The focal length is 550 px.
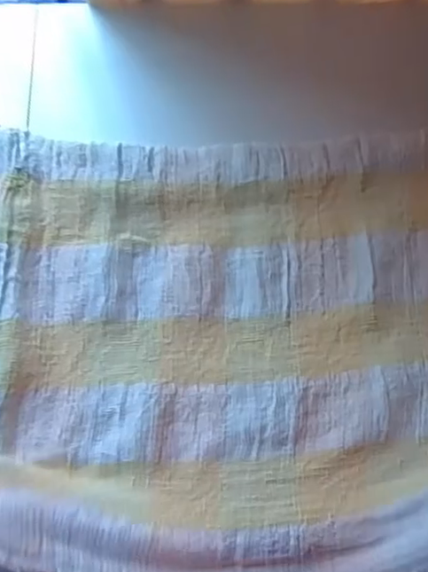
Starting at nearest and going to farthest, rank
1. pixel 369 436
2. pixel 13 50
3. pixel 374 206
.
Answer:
1. pixel 369 436
2. pixel 374 206
3. pixel 13 50

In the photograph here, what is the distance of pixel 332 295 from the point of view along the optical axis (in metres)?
0.599

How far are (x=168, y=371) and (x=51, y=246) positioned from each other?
19.4 cm

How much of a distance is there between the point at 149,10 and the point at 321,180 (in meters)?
0.362

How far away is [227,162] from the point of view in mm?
656

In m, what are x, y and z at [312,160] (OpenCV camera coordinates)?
(0.117, -0.140, 0.652)

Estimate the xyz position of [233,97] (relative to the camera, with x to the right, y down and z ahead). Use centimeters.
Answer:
(3.5, -27.8, 88.8)

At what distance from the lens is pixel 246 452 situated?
53.7 cm

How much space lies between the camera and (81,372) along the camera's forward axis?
58.3 cm

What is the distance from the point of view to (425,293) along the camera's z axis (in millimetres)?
590

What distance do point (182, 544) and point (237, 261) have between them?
30.4cm

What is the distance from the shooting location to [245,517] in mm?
503

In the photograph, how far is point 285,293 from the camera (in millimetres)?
601

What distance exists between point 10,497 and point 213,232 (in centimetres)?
34.2

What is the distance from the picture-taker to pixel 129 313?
60.4cm

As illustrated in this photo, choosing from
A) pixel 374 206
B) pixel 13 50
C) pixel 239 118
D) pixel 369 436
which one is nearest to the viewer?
pixel 369 436

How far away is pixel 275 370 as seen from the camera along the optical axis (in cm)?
56.5

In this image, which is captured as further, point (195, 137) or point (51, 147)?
point (195, 137)

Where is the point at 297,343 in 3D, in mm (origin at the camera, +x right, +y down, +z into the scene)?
(91, 64, 579)

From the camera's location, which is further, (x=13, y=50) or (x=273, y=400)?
(x=13, y=50)

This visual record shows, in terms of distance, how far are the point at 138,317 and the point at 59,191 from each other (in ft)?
0.571

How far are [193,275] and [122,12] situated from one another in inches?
16.07

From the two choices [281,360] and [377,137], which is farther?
[377,137]
